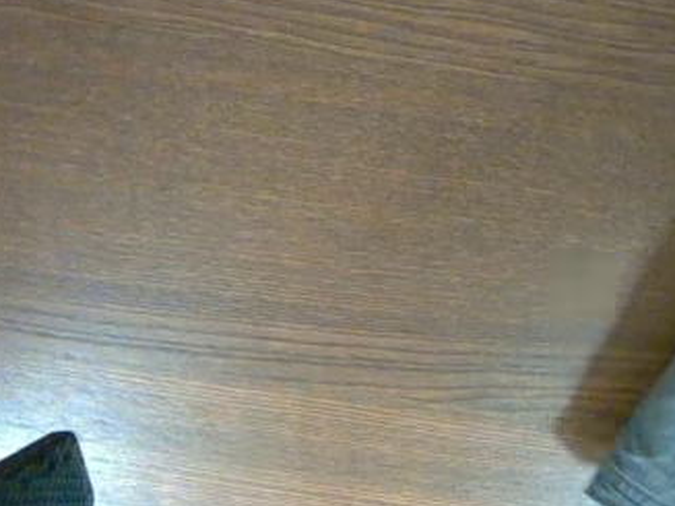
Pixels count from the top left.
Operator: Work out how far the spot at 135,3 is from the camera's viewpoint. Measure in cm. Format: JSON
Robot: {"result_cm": 33.9}
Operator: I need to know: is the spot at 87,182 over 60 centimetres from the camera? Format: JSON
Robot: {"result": false}
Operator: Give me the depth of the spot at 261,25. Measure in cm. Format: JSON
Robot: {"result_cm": 33.1}
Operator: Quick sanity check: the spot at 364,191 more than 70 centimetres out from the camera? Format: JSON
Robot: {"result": false}
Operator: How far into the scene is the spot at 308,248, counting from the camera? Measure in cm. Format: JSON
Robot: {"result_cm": 34.8}
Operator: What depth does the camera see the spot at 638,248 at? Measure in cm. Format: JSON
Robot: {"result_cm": 32.2}
